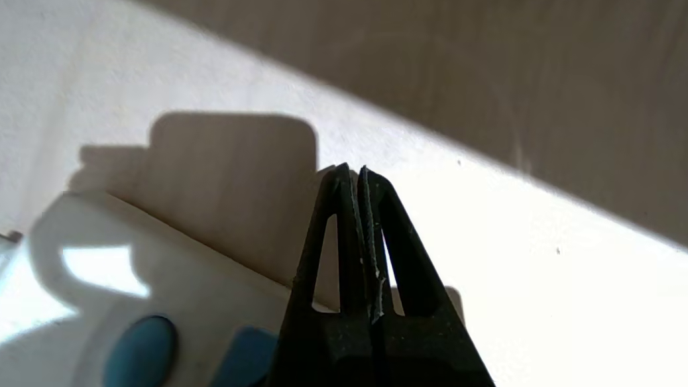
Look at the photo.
From the viewpoint of this photo, the spot at (649,325) is 14.3 centimeters away.
The spot at (319,76) lies at a distance from the spot at (649,325) of about 13.4 centimeters.
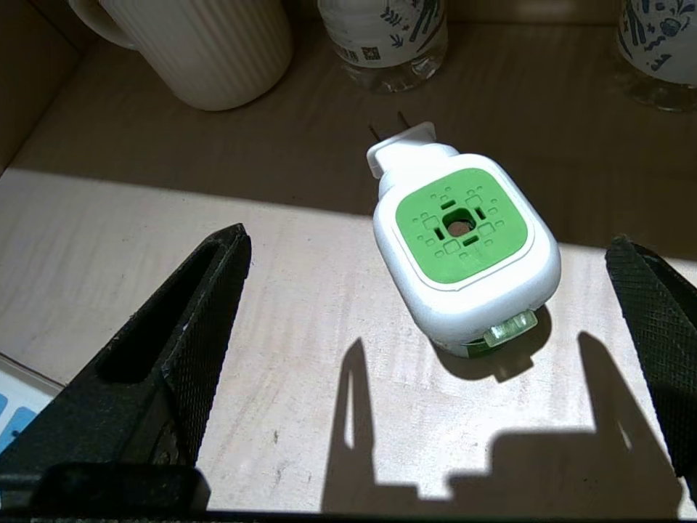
From the viewpoint of this photo, the spot at (211,413) is 22.2 centimeters away.
The spot at (211,413) lies at a distance from the spot at (263,199) of about 11.6 centimeters.
